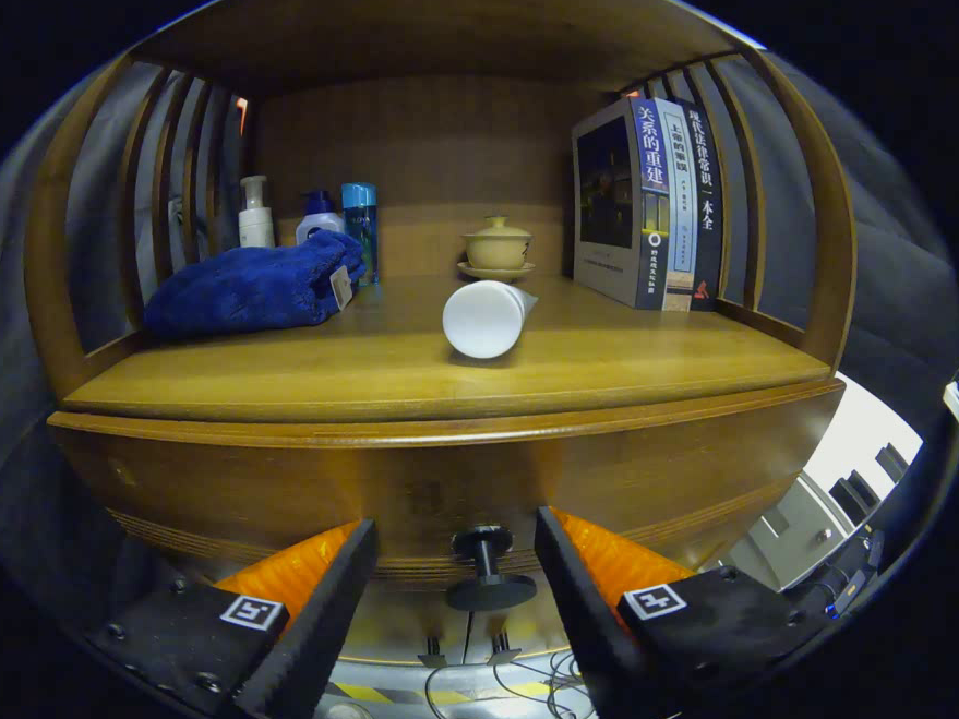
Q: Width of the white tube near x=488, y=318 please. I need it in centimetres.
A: 3.7
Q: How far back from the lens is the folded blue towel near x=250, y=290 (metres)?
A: 0.217
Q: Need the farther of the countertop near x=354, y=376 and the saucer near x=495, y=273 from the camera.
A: saucer
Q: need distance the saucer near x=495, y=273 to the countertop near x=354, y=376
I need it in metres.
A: 0.268
